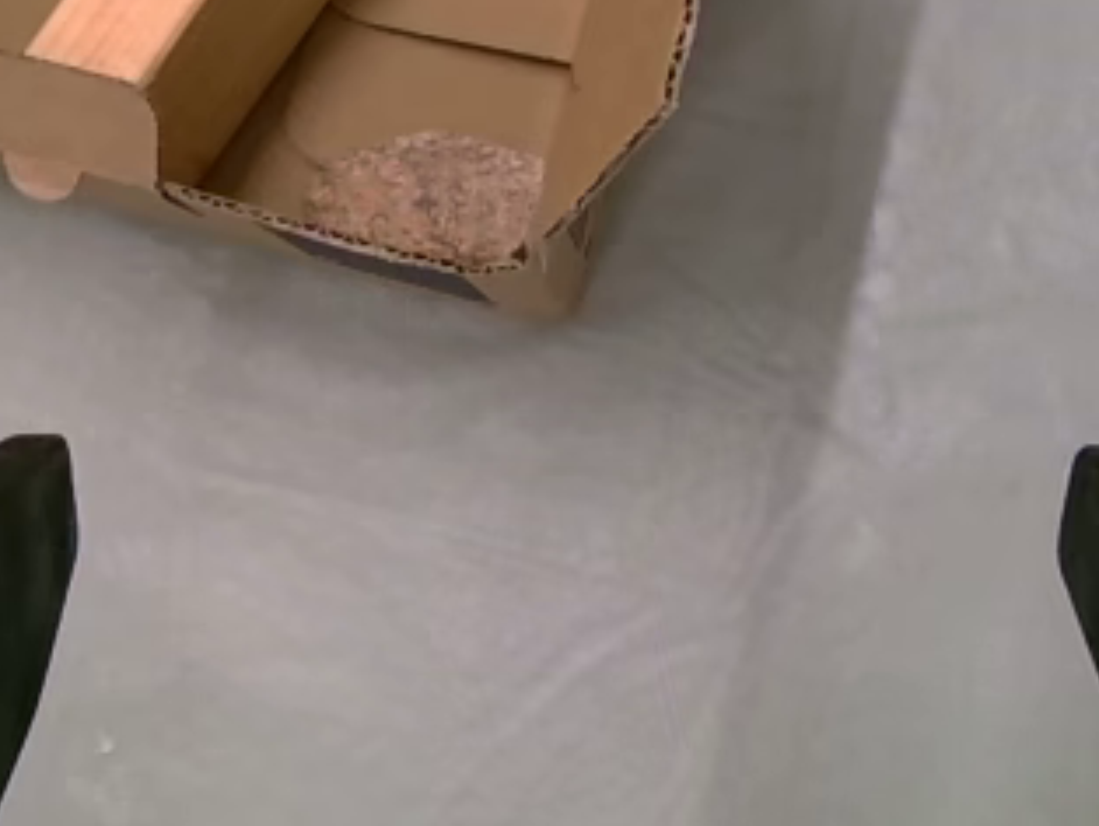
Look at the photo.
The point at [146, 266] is 0.00m above the work surface.
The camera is 0.39m above the work surface.
